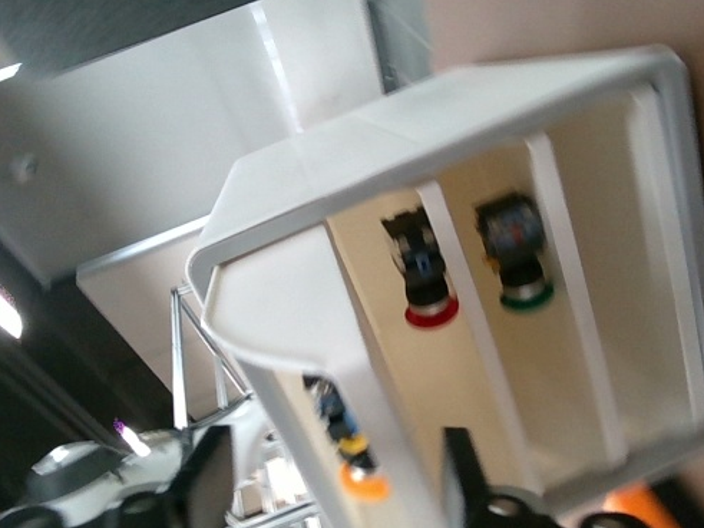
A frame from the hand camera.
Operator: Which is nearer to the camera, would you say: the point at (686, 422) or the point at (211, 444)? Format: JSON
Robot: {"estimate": "point at (211, 444)"}
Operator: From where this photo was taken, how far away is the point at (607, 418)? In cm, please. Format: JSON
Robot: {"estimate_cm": 37.0}
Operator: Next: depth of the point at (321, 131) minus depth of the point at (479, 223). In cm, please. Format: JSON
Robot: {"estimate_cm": 18.9}
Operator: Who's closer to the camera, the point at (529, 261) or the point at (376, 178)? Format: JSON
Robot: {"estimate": "point at (376, 178)"}
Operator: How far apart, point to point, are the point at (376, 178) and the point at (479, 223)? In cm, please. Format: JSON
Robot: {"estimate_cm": 10.7}
